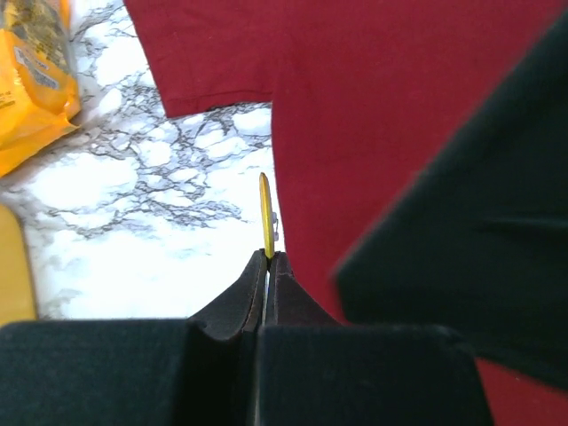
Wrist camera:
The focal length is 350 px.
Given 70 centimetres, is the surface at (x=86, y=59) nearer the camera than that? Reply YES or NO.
YES.
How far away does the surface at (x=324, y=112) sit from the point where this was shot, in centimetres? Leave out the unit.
27.1
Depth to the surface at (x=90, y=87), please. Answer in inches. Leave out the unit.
12.6
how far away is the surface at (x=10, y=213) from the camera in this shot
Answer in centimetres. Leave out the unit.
31.3
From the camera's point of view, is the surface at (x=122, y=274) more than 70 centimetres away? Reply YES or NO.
NO.
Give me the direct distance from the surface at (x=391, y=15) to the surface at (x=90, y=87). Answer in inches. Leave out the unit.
10.7
